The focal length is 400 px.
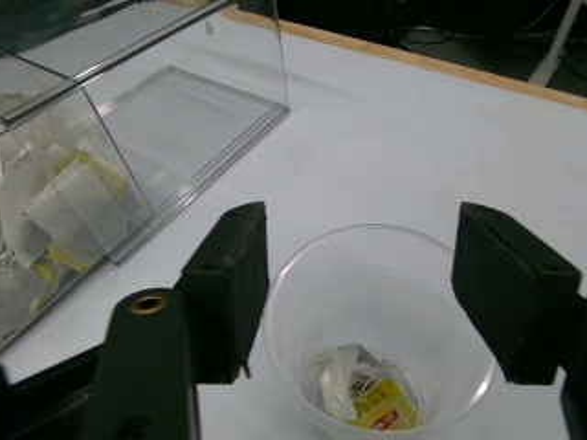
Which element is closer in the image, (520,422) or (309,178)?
(520,422)

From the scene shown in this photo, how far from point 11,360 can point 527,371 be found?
251 millimetres

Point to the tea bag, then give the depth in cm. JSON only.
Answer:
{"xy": [373, 404], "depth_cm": 16.6}

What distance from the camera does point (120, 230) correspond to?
0.247 m

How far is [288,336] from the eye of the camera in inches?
5.26

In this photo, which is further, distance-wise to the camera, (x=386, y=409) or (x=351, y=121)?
(x=351, y=121)

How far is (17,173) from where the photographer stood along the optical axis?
0.197 m

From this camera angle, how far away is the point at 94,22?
1.093 ft

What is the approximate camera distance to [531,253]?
0.072 metres

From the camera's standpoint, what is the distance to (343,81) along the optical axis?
372 mm

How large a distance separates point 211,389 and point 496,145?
0.261 meters

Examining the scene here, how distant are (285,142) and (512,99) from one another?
0.666 ft

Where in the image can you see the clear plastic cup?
(382,275)

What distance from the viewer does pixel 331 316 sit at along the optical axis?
0.519 feet

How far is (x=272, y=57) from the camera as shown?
30.0 centimetres

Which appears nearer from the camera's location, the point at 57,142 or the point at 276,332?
the point at 276,332

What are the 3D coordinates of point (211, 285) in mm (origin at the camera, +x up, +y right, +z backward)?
(-12, -14, -72)

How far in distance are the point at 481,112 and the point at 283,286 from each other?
277mm

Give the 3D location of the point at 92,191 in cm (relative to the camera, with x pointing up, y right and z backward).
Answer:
(1.5, -10.6, -22.2)
